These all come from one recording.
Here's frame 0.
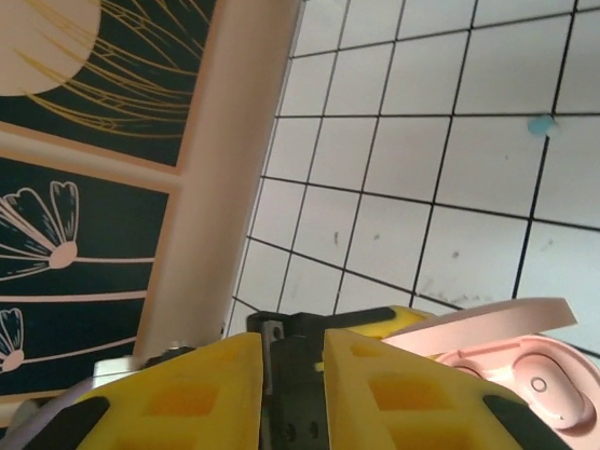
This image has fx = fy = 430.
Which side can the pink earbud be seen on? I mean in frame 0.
right
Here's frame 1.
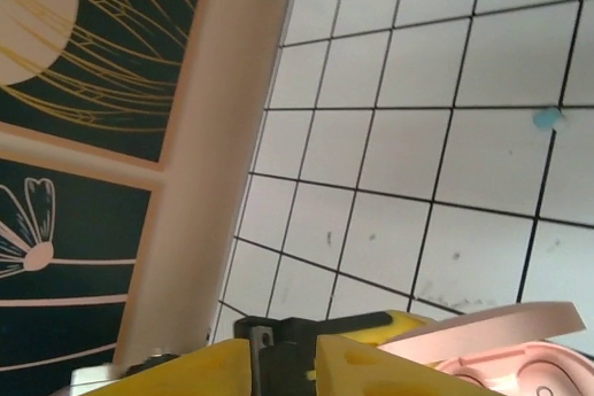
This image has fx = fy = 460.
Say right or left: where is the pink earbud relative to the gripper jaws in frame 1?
right
